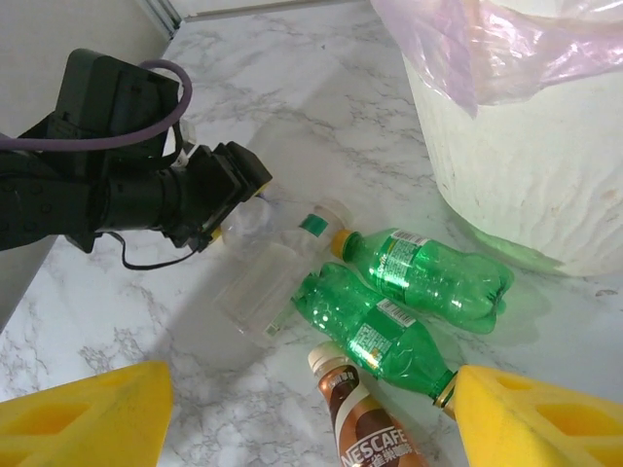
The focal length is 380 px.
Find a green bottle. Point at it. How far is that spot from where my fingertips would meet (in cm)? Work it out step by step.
Where the fingertips would meet: pixel (313, 384), depth ≈ 9.3 cm
Green bottle: pixel (426, 276), depth ≈ 30.5 cm
Ahead = object depth - fingertip depth = 30.5 - 9.3 = 21.2 cm
Right of the fingertips ≈ 9.1 cm
Down from the fingertips ≈ -0.4 cm
Straight-line distance = sqrt(ahead^2 + right^2 + down^2) = sqrt(21.2^2 + 9.1^2 + (-0.4)^2) = 23.1 cm
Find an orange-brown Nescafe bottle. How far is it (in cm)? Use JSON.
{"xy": [371, 438], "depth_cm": 27.1}
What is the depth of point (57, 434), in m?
0.060
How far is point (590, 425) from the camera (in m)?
0.069
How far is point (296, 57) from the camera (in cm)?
56.7
